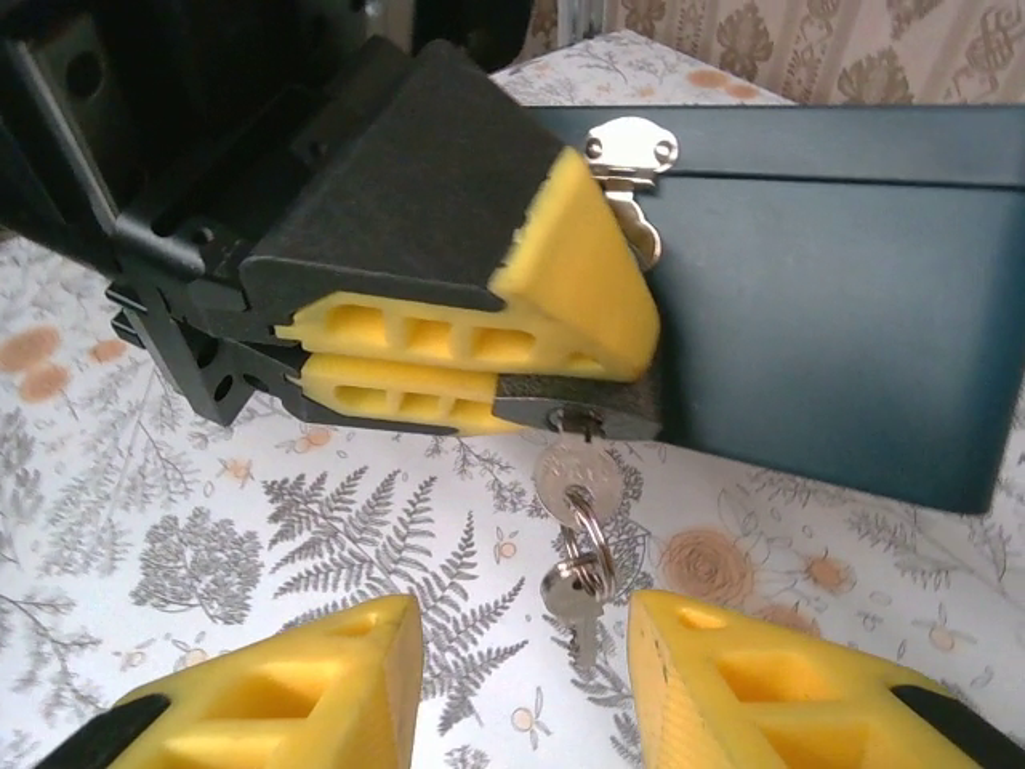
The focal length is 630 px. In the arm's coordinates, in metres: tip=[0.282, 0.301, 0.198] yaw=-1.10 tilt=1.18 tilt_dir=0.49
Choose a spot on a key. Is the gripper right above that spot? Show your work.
Key: pixel (569, 478)
Going straight down, the gripper lands: below the image
Offset right in the image ≈ 0.009 m
Offset up in the image ≈ 0.026 m
Image right, in the arm's axes = (cos(yaw), sin(yaw)) = (cos(-1.10), sin(-1.10)) = (0.454, -0.891)
Image up, in the arm's axes = (-sin(yaw), cos(yaw)) = (0.891, 0.454)
Move = offset right × image right + offset up × image up = 0.009 × (0.454, -0.891) + 0.026 × (0.891, 0.454) = (0.027, 0.004) m
New position = tip + move = (0.282, 0.301) + (0.027, 0.004) = (0.309, 0.305) m
Length of the move = √(0.027² + 0.004²) = 0.027 m
Lined up (within 0.02 m)? 0.027 ≥ 0.02, so no
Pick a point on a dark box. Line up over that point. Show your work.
Dark box: pixel (833, 306)
Going straight down, the gripper lands: below the image
Offset right in the image ≈ 0.065 m
Offset up in the image ≈ 0.059 m
Image right, in the arm's axes = (cos(yaw), sin(yaw)) = (cos(-1.10), sin(-1.10)) = (0.454, -0.891)
Image up, in the arm's axes = (-sin(yaw), cos(yaw)) = (0.891, 0.454)
Move = offset right × image right + offset up × image up = 0.065 × (0.454, -0.891) + 0.059 × (0.891, 0.454) = (0.082, -0.031) m
New position = tip + move = (0.282, 0.301) + (0.082, -0.031) = (0.364, 0.270) m
Length of the move = √(0.082² + (-0.031)²) = 0.088 m
Lined up before the move (within 0.02 m)? 0.088 ≥ 0.02, so no
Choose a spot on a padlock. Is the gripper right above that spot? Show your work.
Padlock: pixel (590, 414)
Going straight down, the gripper lands: below the image
Offset right in the image ≈ 0.013 m
Offset up in the image ≈ 0.037 m
Image right, in the arm's axes = (cos(yaw), sin(yaw)) = (cos(-1.10), sin(-1.10)) = (0.454, -0.891)
Image up, in the arm's axes = (-sin(yaw), cos(yaw)) = (0.891, 0.454)
Move = offset right × image right + offset up × image up = 0.013 × (0.454, -0.891) + 0.037 × (0.891, 0.454) = (0.039, 0.005) m
New position = tip + move = (0.282, 0.301) + (0.039, 0.005) = (0.321, 0.306) m
Length of the move = √(0.039² + 0.005²) = 0.039 m
Lined up (within 0.02 m)? 0.039 ≥ 0.02, so no
